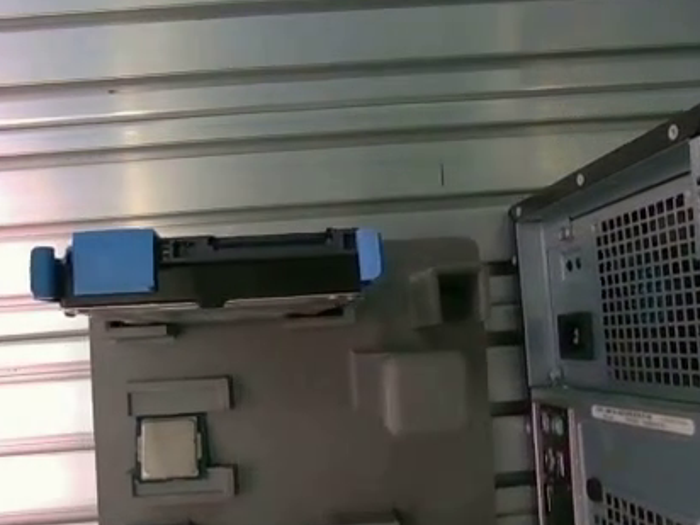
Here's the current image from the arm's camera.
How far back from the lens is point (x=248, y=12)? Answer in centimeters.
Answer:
Roughly 39.5 centimetres
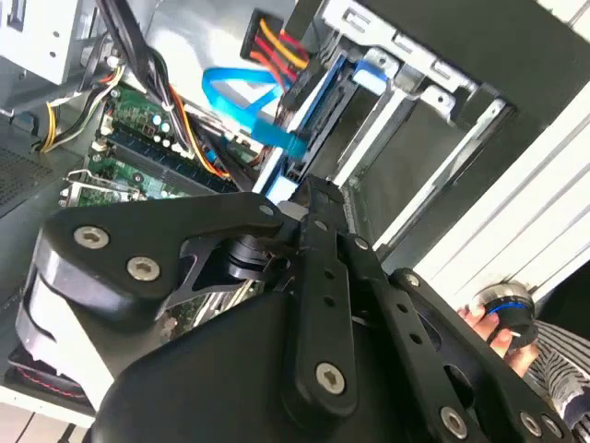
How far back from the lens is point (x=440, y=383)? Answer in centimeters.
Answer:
Roughly 7.7 centimetres
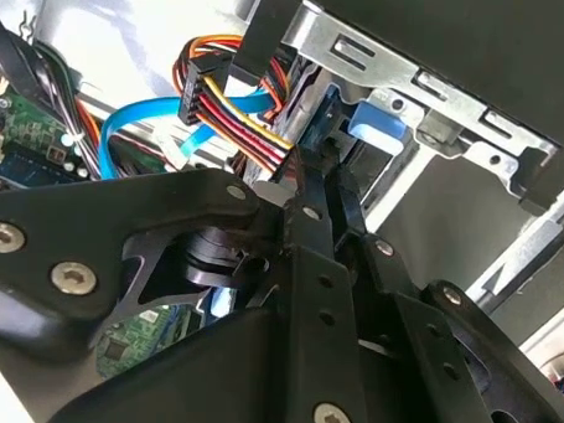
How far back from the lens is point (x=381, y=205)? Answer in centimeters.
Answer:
Roughly 16.5 centimetres
